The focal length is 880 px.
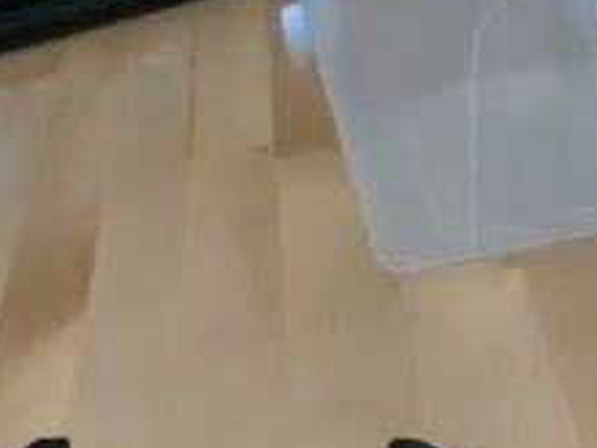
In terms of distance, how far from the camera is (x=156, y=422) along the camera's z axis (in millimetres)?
343

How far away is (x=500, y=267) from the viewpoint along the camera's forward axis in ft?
1.234

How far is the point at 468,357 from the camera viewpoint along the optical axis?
342mm

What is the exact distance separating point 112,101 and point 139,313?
7.57 inches

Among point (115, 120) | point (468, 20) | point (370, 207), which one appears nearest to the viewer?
point (468, 20)

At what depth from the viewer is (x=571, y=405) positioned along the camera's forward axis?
319 millimetres

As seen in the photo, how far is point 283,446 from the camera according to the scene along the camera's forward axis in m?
0.324

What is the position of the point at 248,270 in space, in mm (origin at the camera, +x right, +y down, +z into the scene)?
(-24, 21, 402)

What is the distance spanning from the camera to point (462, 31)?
326 mm

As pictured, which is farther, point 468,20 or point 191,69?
point 191,69

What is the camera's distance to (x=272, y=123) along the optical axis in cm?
48.6

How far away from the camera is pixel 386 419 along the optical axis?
327 mm

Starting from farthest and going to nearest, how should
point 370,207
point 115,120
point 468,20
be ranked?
point 115,120 → point 370,207 → point 468,20

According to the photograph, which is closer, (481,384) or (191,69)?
(481,384)

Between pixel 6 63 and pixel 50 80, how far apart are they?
0.056 meters

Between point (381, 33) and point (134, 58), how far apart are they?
0.959 ft

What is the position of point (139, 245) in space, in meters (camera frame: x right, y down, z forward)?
(-0.079, 0.010, 0.431)

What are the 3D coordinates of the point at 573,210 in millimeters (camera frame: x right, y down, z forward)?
(105, -4, 375)

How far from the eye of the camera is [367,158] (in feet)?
1.143

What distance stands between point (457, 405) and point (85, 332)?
0.166 m

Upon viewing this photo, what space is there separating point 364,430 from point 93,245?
183 millimetres

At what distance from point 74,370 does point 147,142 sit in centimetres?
16.7

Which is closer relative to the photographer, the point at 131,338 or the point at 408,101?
the point at 408,101
